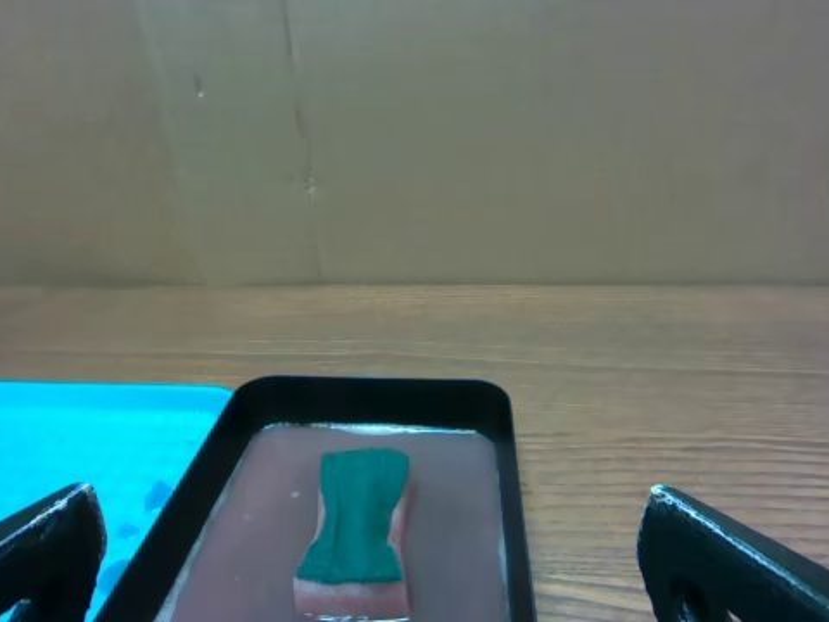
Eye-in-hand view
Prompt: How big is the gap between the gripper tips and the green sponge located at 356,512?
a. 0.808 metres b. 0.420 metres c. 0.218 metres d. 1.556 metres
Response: c

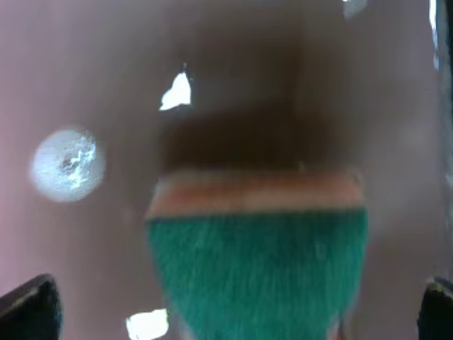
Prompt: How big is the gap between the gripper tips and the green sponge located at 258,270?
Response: 0.009 metres

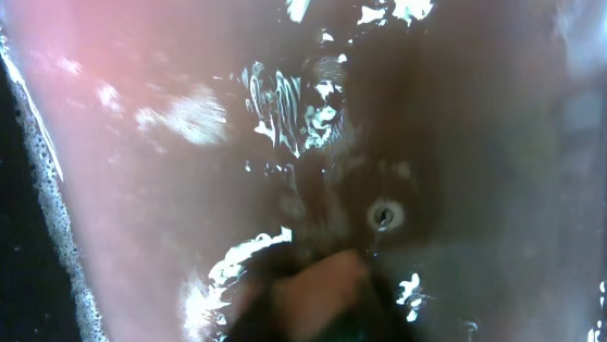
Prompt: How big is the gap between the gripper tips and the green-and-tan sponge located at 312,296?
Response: 0.003 metres

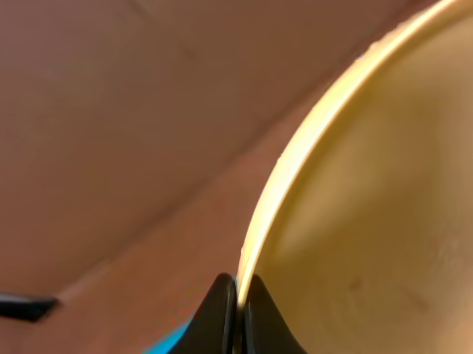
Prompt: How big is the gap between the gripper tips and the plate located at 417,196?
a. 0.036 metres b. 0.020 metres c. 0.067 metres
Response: c

